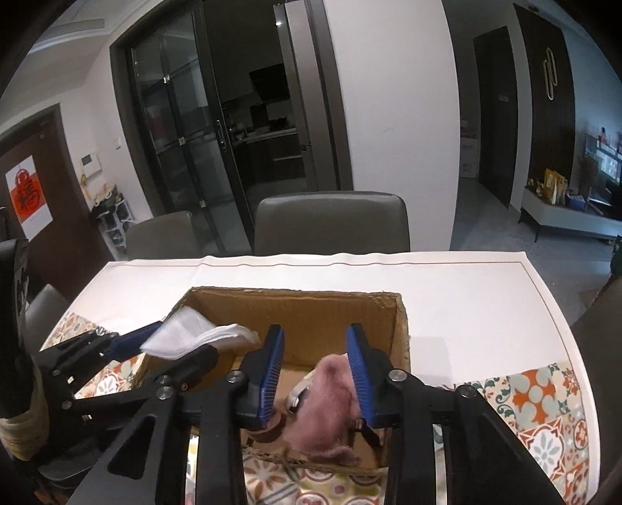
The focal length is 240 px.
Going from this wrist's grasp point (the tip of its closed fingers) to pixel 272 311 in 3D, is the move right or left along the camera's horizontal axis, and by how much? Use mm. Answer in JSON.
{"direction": "left", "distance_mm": 44}

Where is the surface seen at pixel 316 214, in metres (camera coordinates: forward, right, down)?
(0.531, 0.004, -0.119)

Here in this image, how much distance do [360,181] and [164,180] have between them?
57.12 inches

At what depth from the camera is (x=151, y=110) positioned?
1.137m

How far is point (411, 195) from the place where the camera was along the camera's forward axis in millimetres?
1175

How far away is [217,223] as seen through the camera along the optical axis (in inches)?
67.32

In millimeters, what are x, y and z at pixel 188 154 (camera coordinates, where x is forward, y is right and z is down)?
(1337, -858, -769)

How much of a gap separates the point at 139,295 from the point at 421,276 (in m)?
0.684

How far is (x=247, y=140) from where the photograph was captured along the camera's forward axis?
2909 mm

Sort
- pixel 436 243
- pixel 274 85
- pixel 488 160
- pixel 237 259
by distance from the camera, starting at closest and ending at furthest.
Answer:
pixel 237 259
pixel 436 243
pixel 488 160
pixel 274 85

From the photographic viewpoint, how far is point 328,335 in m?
0.245

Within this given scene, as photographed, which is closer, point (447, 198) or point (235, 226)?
point (447, 198)

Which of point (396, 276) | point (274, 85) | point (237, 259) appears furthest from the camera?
point (274, 85)

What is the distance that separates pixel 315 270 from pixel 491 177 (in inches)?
118.71

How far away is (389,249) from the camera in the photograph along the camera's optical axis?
498mm

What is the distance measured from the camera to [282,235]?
0.565 metres

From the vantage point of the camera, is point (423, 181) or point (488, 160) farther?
point (488, 160)

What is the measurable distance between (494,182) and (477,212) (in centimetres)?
76.6

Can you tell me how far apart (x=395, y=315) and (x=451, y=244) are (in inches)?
68.59

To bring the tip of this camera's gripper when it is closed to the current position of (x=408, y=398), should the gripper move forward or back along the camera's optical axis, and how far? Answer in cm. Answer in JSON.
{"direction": "back", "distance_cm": 6.1}

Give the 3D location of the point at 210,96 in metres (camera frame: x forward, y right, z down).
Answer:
(1.057, -0.615, -1.014)

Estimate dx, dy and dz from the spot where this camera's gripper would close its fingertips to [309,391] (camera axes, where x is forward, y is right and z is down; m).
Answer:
(0.075, -0.006, 0.079)

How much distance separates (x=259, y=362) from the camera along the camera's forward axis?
9.6 centimetres

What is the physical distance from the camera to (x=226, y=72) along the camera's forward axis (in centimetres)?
239.8

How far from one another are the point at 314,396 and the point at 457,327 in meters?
0.255

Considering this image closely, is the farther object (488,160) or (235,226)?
(488,160)

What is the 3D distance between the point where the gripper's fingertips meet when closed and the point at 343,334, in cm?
11.8
